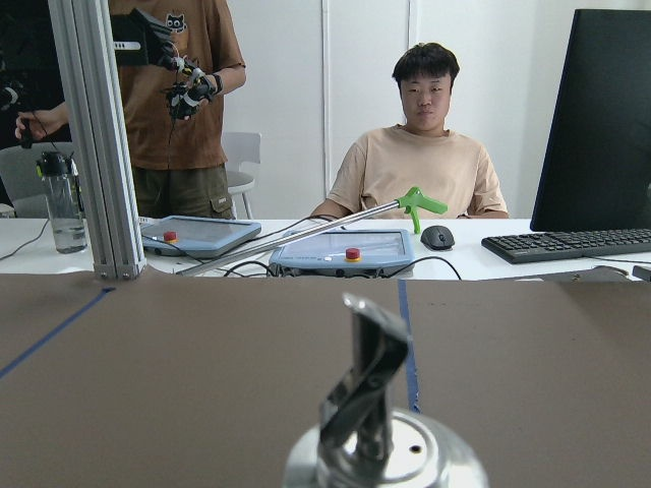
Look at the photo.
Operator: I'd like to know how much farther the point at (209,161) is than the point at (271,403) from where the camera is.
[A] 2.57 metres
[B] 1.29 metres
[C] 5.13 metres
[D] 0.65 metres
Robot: B
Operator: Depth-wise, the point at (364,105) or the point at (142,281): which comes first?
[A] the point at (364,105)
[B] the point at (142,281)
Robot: B
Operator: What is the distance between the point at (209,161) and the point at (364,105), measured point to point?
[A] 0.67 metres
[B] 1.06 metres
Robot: B
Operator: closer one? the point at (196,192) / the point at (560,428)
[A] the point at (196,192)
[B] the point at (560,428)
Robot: B
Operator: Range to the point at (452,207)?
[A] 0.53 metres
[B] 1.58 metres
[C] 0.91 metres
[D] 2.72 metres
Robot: B
